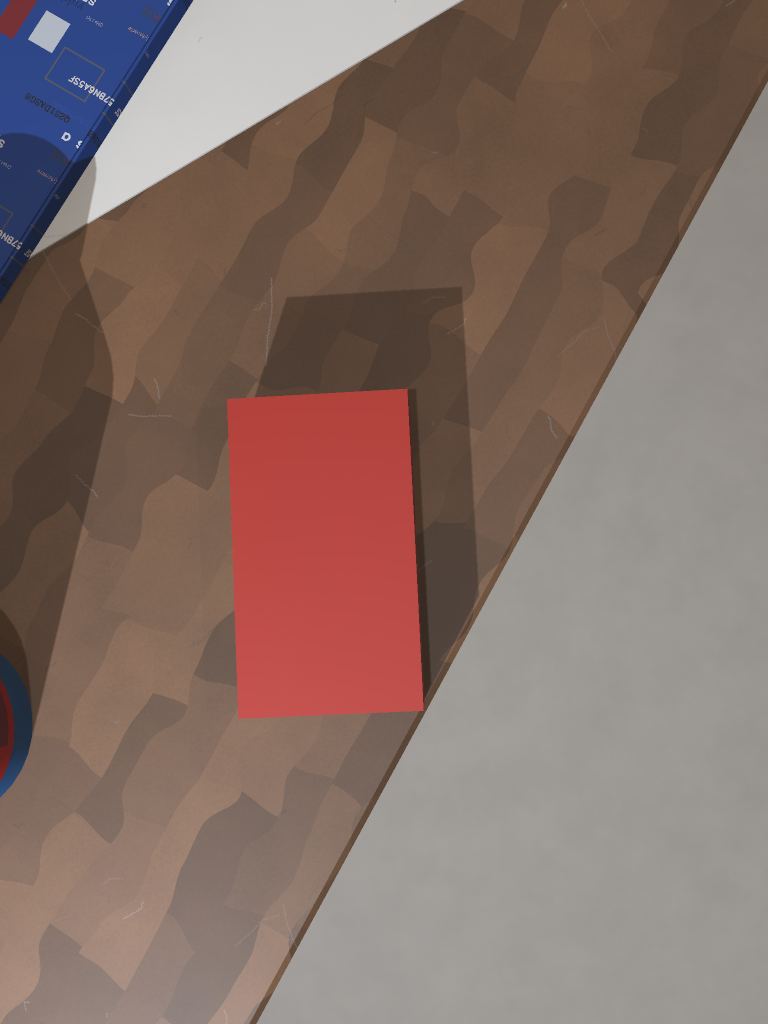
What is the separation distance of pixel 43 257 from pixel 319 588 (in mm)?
149

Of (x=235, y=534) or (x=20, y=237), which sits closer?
(x=235, y=534)

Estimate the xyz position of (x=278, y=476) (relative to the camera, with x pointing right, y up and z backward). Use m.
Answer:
(-0.030, 0.010, -0.305)

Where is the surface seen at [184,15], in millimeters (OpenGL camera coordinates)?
(-66, 165, -353)

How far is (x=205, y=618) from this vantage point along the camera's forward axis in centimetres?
33.7

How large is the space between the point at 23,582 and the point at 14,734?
1.92 inches

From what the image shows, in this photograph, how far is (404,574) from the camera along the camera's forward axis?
30.1 cm

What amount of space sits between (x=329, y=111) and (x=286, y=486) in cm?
13.3

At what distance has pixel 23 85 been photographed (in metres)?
0.344

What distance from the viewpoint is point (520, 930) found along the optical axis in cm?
121.5

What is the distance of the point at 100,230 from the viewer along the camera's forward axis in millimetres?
349

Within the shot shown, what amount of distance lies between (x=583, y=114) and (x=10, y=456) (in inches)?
8.54

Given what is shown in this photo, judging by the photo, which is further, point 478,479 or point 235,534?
point 478,479

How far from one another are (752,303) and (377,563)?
1091 mm

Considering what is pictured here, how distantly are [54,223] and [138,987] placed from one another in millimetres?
245

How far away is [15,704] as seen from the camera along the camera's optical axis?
0.326 metres

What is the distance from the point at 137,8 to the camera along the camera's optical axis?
1.130 feet

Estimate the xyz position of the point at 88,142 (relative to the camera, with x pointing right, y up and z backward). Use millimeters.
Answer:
(-96, 119, -343)

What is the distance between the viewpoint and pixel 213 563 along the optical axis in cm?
33.8

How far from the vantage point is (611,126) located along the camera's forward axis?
1.130ft
